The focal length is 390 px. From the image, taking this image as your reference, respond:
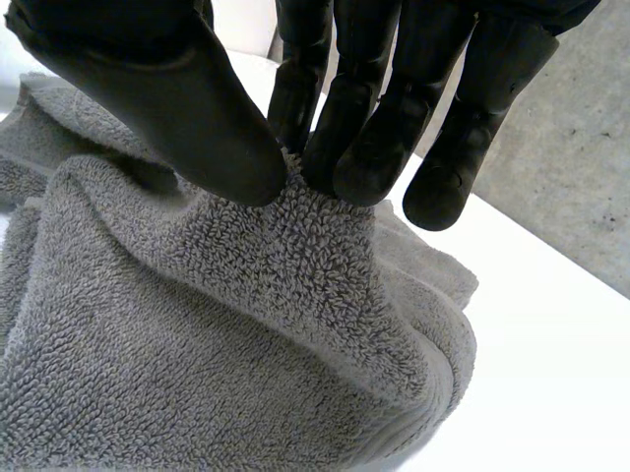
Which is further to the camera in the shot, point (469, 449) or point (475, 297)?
point (475, 297)

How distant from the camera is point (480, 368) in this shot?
0.380m

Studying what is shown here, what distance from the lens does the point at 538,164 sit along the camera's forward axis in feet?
1.922

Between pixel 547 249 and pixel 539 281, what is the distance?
97 millimetres

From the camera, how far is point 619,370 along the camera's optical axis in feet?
1.388

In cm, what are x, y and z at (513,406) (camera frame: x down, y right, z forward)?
(16.1, 18.7, 35.6)

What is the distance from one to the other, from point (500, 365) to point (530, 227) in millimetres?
302

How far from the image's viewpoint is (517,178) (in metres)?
0.609

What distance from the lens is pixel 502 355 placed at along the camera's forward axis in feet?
1.307

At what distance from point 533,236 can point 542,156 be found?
12.1 centimetres

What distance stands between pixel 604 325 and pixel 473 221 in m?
0.205

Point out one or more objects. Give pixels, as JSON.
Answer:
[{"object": "towel", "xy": [245, 295]}]

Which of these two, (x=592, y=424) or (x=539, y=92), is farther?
(x=539, y=92)

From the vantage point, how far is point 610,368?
422 millimetres

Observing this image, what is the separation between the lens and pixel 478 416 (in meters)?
0.341

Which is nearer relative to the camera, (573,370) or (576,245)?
(573,370)

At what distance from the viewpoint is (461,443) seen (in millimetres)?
318

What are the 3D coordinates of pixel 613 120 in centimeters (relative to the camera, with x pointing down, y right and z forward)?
(-15.1, 40.7, 51.7)
